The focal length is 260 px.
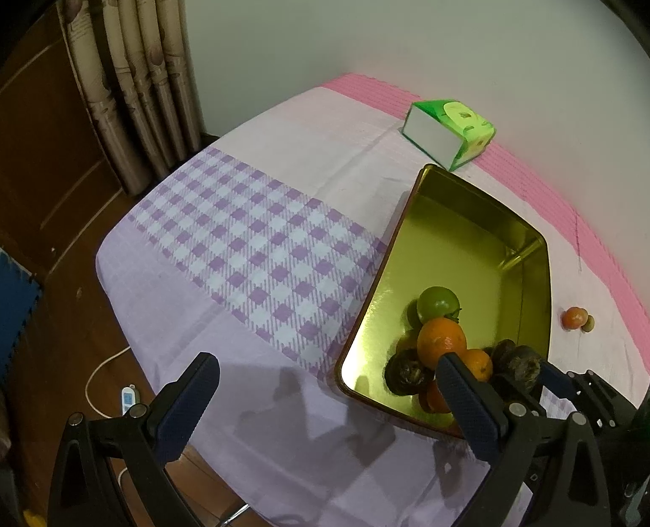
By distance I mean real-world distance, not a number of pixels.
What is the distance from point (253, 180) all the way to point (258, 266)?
0.108 metres

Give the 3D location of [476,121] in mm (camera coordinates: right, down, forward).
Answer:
(228, -220, 304)

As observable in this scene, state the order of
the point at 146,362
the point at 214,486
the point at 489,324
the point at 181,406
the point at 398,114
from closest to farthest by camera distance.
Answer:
the point at 181,406 < the point at 146,362 < the point at 489,324 < the point at 398,114 < the point at 214,486

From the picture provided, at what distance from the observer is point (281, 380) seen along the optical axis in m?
0.179

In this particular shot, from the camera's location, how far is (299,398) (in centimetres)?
17.4

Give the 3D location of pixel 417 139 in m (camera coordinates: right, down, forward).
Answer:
(0.134, -0.184, 0.335)

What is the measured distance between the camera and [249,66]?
595 mm

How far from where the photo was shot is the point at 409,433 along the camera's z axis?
16.7 cm

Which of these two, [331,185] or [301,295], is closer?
[301,295]

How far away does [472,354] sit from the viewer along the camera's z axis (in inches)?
7.06

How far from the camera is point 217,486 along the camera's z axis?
0.469 meters

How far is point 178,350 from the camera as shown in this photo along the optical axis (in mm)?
177

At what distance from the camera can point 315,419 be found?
0.550ft

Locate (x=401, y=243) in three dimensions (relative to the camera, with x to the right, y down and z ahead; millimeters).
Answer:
(75, -20, 249)

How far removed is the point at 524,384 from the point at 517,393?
0.028 meters

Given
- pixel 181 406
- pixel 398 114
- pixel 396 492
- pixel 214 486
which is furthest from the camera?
pixel 214 486

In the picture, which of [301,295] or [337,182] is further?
[337,182]

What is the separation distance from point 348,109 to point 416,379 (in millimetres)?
396

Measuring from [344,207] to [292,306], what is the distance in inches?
4.61

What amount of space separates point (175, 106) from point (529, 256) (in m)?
1.163

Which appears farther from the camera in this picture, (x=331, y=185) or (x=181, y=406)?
(x=331, y=185)

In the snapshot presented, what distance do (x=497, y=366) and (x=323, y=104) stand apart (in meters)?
0.428

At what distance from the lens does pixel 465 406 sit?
7.2cm
